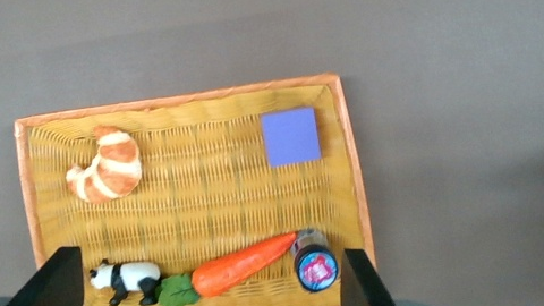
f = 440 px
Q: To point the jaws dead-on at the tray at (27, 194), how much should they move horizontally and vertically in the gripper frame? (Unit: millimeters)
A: Aligning the claw with the tray at (27, 194) in the gripper's frame takes 244 mm left and 71 mm down.
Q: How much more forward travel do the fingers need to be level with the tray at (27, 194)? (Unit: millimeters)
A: The approach depth from the fingertips to the tray at (27, 194) is about 354 mm.
